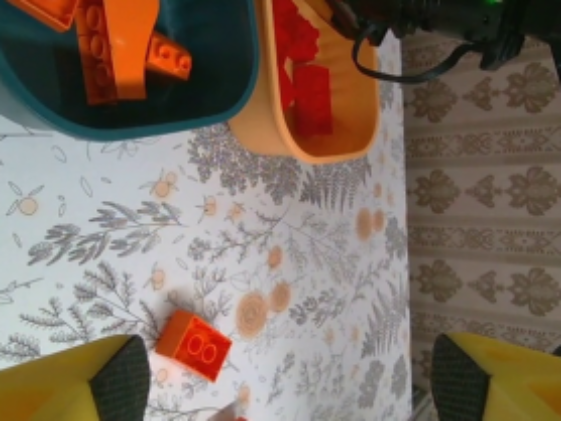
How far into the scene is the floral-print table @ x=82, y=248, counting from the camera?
266 mm
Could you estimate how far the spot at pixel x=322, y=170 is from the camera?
473 mm
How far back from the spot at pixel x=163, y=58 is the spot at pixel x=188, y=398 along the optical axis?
67 mm
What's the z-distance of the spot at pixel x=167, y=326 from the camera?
313 mm
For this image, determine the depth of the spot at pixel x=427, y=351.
738 mm
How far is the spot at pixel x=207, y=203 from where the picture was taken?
345 mm
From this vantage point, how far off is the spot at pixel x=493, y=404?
69 mm
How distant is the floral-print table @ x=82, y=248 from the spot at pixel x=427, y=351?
626 mm
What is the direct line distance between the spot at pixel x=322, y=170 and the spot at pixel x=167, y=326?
236 mm
